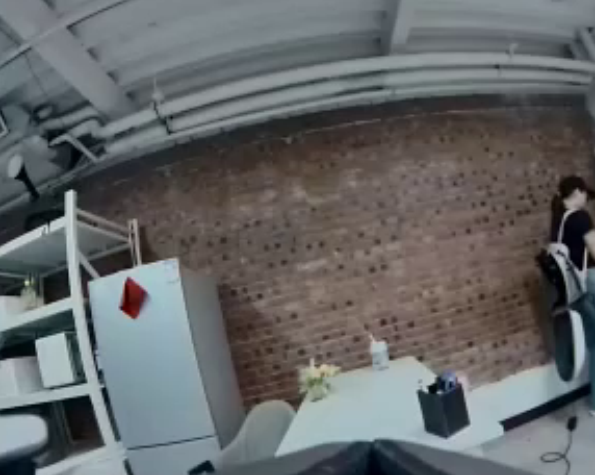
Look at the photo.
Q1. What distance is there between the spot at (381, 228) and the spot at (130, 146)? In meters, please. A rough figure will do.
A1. 1.84 meters

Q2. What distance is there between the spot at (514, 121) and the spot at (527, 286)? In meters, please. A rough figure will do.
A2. 1.39 meters

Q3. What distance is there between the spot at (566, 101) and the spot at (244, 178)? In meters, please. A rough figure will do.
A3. 2.93 meters

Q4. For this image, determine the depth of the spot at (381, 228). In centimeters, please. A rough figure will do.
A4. 209 centimeters

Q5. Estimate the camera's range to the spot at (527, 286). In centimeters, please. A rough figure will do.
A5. 186 centimeters

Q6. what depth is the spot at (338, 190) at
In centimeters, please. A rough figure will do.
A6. 218 centimeters

